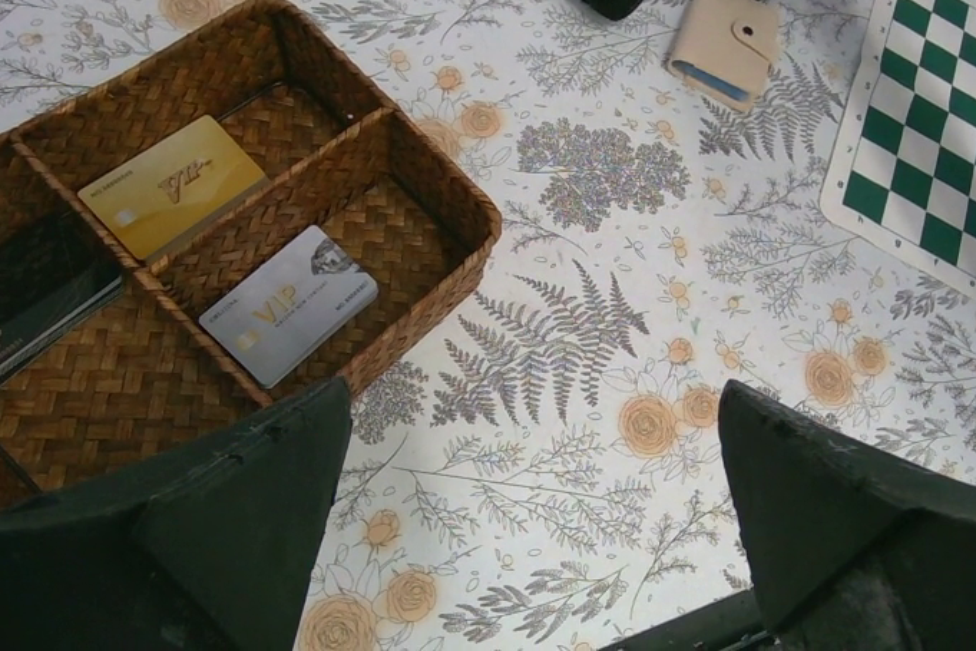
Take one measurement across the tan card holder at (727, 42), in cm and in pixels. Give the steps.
Actual size ≈ 8.2 cm
Edge pixels: (683, 22), (771, 64)
Size in the image = √((771 − 683)² + (64 − 22)²) = 98 px
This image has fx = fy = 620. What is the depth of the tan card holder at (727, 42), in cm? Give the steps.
Depth = focal length × actual size / size in the image = 620 × 8.2 / 98 = 51.9 cm
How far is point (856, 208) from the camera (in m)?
0.490
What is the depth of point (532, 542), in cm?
36.0
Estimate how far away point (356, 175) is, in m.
0.366
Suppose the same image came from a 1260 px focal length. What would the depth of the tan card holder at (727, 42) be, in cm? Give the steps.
Depth = focal length × actual size / size in the image = 1260 × 8.2 / 98 = 105.4 cm
